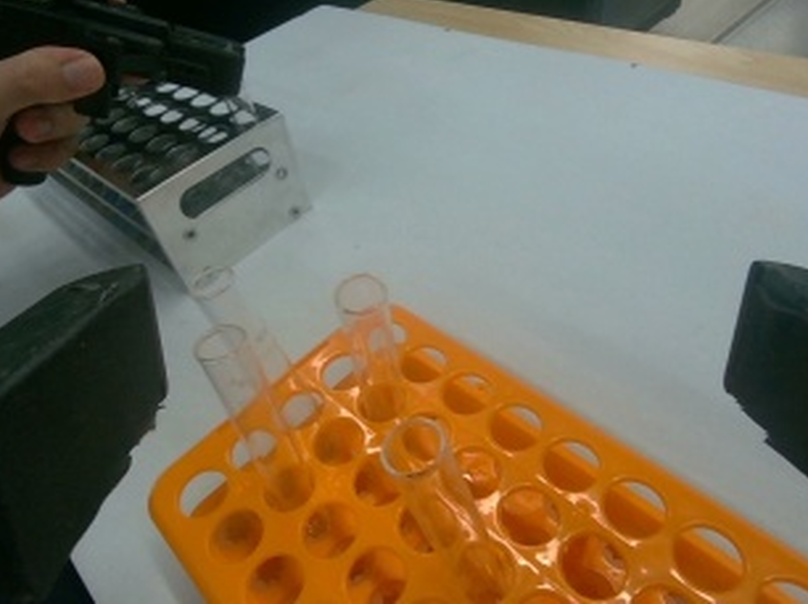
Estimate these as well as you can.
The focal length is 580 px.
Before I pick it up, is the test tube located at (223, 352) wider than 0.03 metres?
No
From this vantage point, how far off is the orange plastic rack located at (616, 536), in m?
0.168 metres
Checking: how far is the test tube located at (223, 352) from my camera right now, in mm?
154 millimetres
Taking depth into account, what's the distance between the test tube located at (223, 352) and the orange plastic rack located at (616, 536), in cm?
12.5 centimetres
